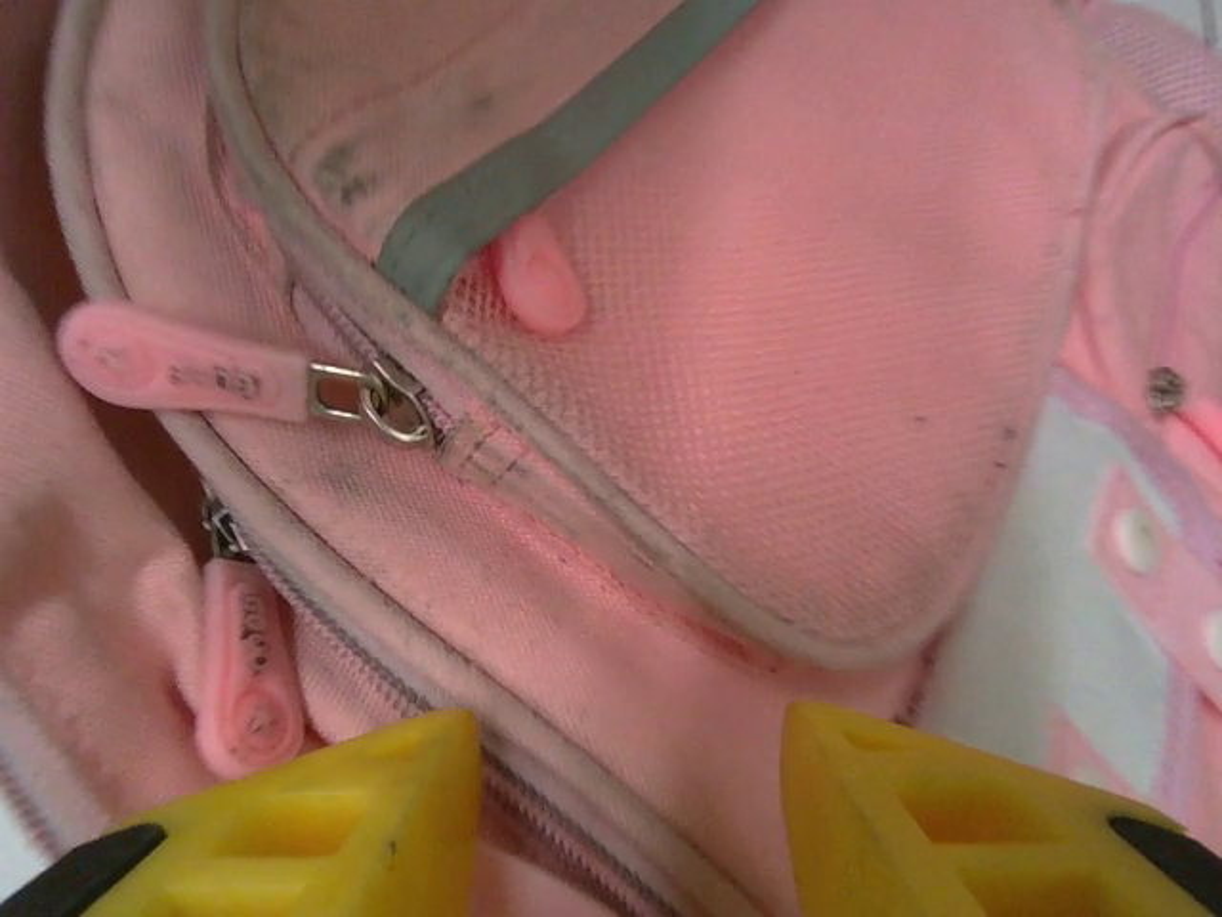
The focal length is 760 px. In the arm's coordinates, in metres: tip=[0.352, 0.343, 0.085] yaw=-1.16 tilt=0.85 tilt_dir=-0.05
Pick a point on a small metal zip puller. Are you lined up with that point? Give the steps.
Small metal zip puller: at (134, 358)
Going straight down, the gripper lands at: (609, 742)
Offset right in the picture ≈ -0.060 m
Offset up in the picture ≈ 0.047 m
Picture right, in the arm's axes = (cos(yaw), sin(yaw)) = (cos(-1.16), sin(-1.16)) = (0.399, -0.917)
Picture up, in the arm's axes = (-sin(yaw), cos(yaw)) = (0.917, 0.399)
Move = offset right × picture right + offset up × picture up = -0.060 × (0.399, -0.917) + 0.047 × (0.917, 0.399) = (0.019, 0.074) m
New position = tip + move = (0.352, 0.343) + (0.019, 0.074) = (0.371, 0.417) m
Length of the move = √(0.019² + 0.074²) = 0.076 m
Lined up (within 0.02 m)? 0.076 ≥ 0.02, so no
